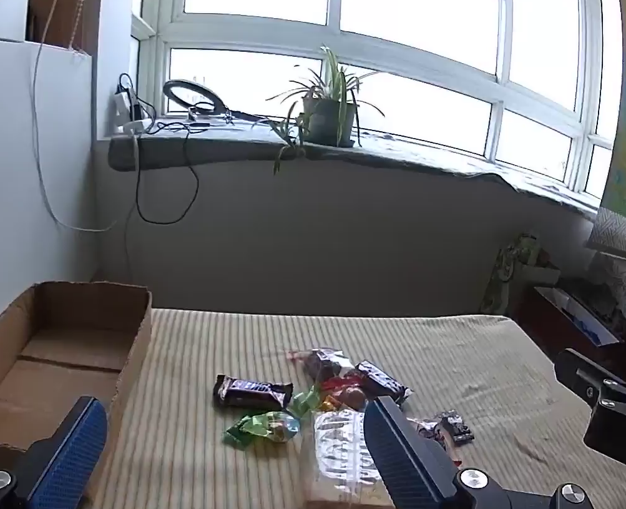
[request] What's the depth of the point at (399, 173) in this frame?
[reply] 91.0 cm
[request] What's the depth of the point at (531, 249) in this frame?
[reply] 100.1 cm
[request] What's the depth of the point at (44, 486) in this frame?
[reply] 5.6 cm
[request] What's the depth of the point at (484, 180) in this frame?
[reply] 96.4 cm
